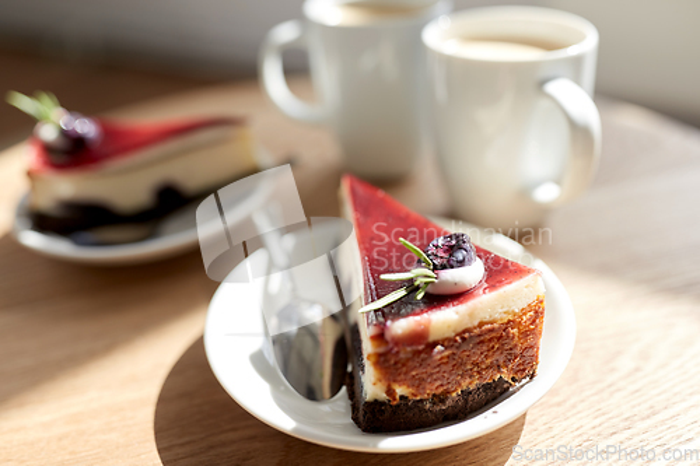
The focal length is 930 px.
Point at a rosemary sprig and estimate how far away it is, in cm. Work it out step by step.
Location: (410, 274)
Opposite edges: (361, 312), (429, 259)
Size in pixels = √((429 − 361)² + (312 − 259)²) = 86 px
Actual size ≈ 3.4 cm
Distance = focal length × actual size ÷ size in pixels = 930 × 3.4 ÷ 86 = 36.8 cm
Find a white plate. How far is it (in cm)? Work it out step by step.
Location: (333, 414)
Opposite edges: (216, 375), (566, 361)
Size in pixels = √((566 − 216)² + (375 − 361)²) = 350 px
Actual size ≈ 14.2 cm
Distance = focal length × actual size ÷ size in pixels = 930 × 14.2 ÷ 350 = 37.7 cm
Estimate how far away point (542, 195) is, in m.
0.482
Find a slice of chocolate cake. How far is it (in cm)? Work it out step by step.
Location: (434, 319)
Opposite edges: (370, 185), (468, 414)
Size in pixels = √((468 − 370)² + (414 − 185)²) = 249 px
Actual size ≈ 9.9 cm
Distance = focal length × actual size ÷ size in pixels = 930 × 9.9 ÷ 249 = 37.0 cm
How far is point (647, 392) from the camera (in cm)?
39.1
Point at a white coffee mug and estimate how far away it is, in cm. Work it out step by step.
Location: (513, 111)
Opposite edges: (507, 7), (518, 226)
Size in pixels = √((518 − 507)² + (226 − 7)²) = 219 px
Actual size ≈ 11.3 cm
Distance = focal length × actual size ÷ size in pixels = 930 × 11.3 ÷ 219 = 48.0 cm
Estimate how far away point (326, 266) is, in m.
0.453
